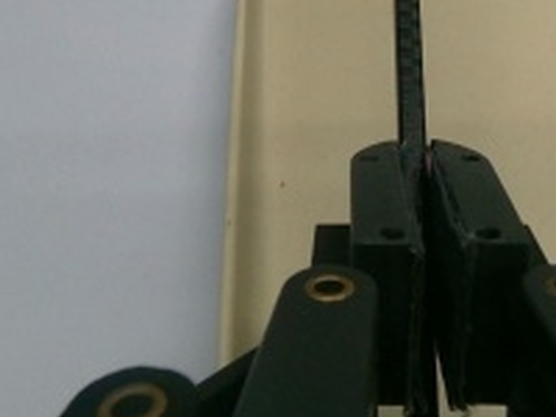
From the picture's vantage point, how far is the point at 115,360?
0.454 ft

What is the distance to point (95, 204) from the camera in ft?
0.530

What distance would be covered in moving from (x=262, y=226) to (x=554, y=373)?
0.099 meters

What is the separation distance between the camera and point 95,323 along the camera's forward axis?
0.470 ft

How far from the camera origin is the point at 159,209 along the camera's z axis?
6.30 inches

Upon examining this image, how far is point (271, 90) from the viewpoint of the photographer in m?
0.179

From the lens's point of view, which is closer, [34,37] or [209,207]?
[209,207]

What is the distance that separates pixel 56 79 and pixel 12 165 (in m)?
0.033

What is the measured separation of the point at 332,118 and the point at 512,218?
0.102m

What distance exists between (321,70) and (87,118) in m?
0.069

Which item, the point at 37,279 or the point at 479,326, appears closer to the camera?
the point at 479,326

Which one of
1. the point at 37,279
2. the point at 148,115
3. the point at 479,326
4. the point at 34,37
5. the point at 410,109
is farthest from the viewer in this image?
the point at 34,37

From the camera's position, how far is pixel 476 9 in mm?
201

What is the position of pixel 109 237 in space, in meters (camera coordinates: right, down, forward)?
(-0.041, 0.007, 0.156)

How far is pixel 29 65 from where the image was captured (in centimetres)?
19.2

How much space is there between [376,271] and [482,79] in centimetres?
12.7

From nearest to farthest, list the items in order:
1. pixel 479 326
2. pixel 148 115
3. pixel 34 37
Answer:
pixel 479 326
pixel 148 115
pixel 34 37

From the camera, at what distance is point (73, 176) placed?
167mm

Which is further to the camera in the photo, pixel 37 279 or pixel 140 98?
pixel 140 98

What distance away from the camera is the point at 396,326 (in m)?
0.077

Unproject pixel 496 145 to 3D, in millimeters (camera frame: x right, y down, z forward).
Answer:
(62, -18, 166)

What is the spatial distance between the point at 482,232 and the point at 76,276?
0.347 ft

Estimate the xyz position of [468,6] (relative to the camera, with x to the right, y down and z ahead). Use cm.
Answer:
(6.7, -7.1, 20.1)
